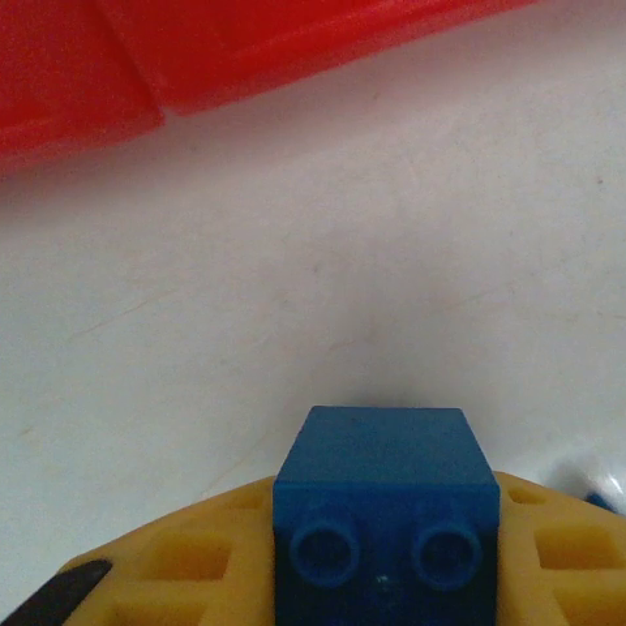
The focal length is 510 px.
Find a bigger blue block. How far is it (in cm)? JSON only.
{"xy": [386, 492], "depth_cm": 7.0}
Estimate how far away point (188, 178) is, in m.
0.12
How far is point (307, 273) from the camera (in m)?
0.12
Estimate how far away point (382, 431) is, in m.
0.09
